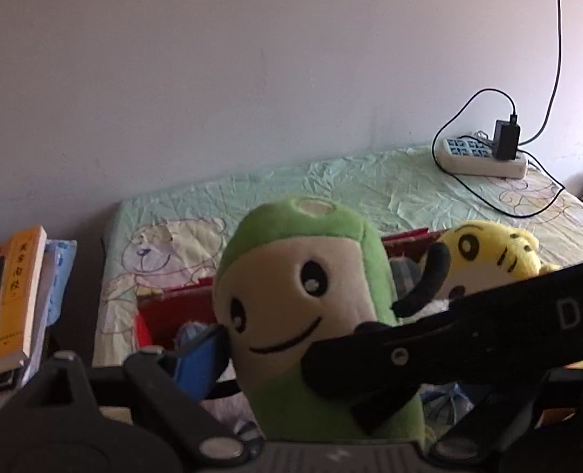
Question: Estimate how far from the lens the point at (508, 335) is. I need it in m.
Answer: 0.074

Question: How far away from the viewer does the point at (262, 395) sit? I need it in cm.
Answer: 13.2

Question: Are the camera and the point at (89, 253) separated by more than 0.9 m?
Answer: nope

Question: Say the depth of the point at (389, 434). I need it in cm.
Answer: 11.7

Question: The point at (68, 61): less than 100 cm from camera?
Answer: yep

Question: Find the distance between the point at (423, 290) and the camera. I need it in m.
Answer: 0.142

